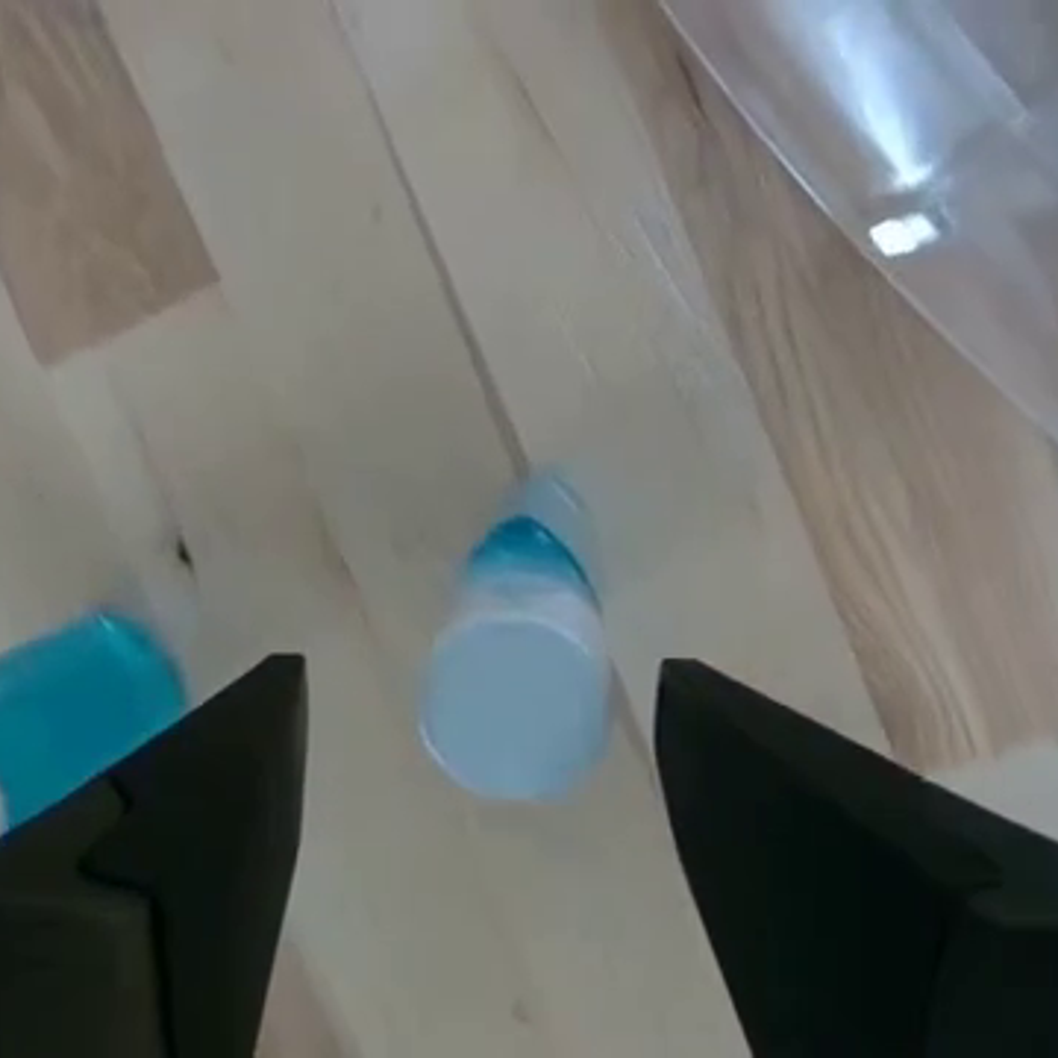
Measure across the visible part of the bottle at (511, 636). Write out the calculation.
Physical size ≈ 1.9 cm
Opposite edges: (442, 634), (604, 641)
Size in pixels = √((604 − 442)² + (641 − 634)²) = 162 px
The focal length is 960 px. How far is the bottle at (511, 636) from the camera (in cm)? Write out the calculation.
Distance = focal length × physical size ÷ size in pixels = 960 × 1.9 ÷ 162 = 11.3 cm
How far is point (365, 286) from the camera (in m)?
0.191
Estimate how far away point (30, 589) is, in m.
0.220
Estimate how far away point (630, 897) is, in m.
0.204
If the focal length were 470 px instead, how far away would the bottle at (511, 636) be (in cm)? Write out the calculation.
Distance = focal length × physical size ÷ size in pixels = 470 × 1.9 ÷ 162 = 5.5 cm
